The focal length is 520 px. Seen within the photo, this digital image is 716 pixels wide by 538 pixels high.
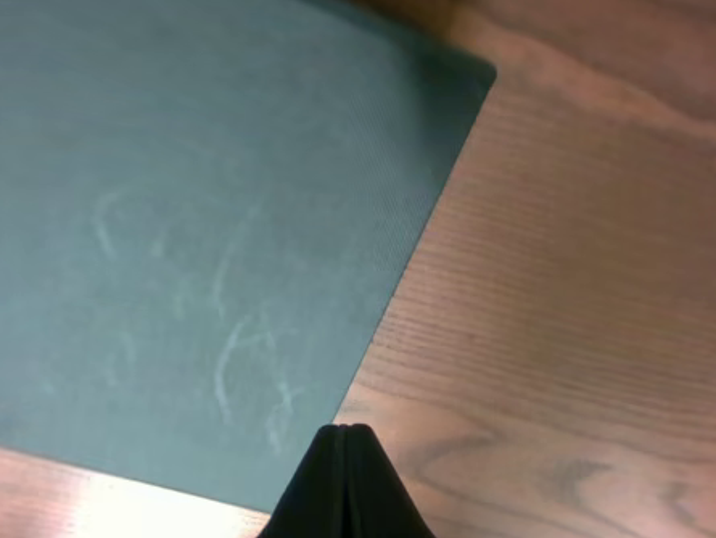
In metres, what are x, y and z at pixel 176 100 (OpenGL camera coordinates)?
(-0.049, 0.046, -0.140)

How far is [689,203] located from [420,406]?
16.9 cm

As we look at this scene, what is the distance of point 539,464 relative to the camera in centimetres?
31.6

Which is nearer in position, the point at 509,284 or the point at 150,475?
the point at 150,475

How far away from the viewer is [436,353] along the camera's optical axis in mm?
278

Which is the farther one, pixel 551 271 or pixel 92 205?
pixel 551 271

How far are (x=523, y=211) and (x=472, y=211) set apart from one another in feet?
0.08

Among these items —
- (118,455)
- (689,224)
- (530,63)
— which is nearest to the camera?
(118,455)

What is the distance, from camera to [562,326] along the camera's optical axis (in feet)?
0.91

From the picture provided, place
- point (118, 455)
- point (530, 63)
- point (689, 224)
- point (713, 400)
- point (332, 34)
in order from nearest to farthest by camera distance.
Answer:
1. point (332, 34)
2. point (118, 455)
3. point (530, 63)
4. point (689, 224)
5. point (713, 400)

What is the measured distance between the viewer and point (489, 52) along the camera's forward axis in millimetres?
219

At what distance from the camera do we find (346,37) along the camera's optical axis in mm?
137

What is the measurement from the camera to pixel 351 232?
6.28 inches

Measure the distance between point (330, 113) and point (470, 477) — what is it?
9.96 inches

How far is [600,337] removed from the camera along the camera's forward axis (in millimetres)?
281

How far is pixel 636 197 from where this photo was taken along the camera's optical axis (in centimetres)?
25.0

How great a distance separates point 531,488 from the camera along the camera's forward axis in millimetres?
324

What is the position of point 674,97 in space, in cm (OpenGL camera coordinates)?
(13.9, 7.5, -23.2)

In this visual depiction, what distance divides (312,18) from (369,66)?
0.74 inches

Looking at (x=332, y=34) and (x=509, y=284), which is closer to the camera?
(x=332, y=34)

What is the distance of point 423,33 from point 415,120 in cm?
8.7

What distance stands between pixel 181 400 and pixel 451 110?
0.13 meters

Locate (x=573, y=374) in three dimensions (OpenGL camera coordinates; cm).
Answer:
(11.9, -5.8, -29.0)
